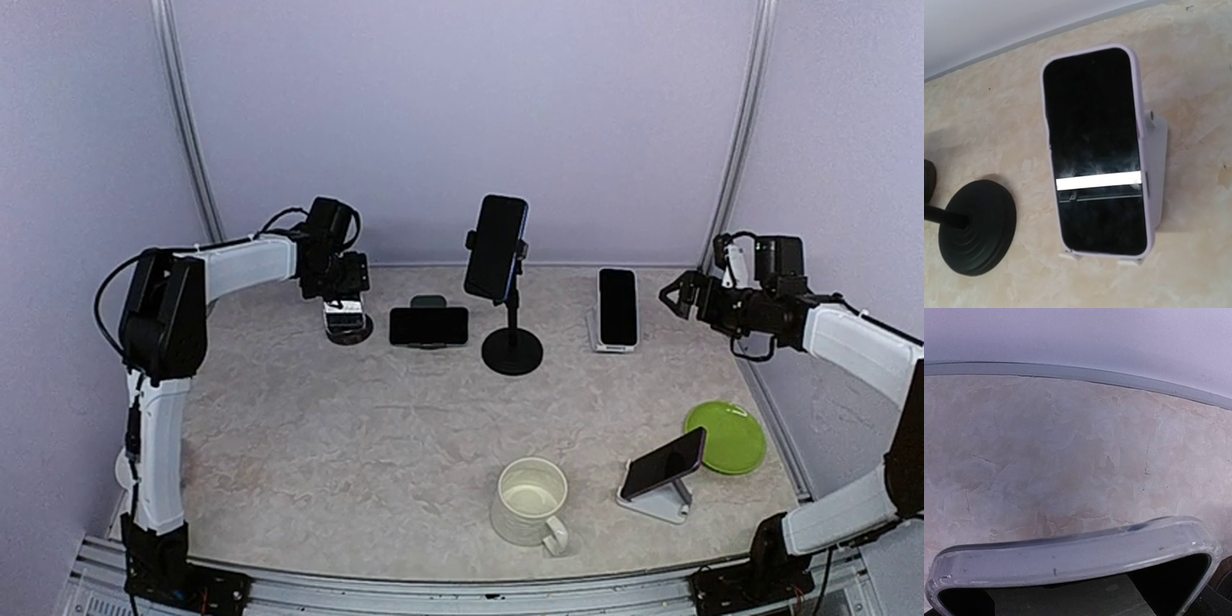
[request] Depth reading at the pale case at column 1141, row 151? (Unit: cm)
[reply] 22.1 cm
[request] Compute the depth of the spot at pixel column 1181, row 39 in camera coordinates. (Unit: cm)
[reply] 35.8 cm
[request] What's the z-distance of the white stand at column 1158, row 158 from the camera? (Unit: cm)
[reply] 29.7 cm
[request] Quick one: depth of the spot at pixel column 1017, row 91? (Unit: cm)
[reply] 45.9 cm
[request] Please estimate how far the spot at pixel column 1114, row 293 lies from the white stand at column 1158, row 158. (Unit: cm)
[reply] 12.3 cm
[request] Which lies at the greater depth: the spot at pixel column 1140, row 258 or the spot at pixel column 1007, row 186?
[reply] The spot at pixel column 1007, row 186
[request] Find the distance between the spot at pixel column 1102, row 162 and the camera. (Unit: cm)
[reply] 23.7 cm
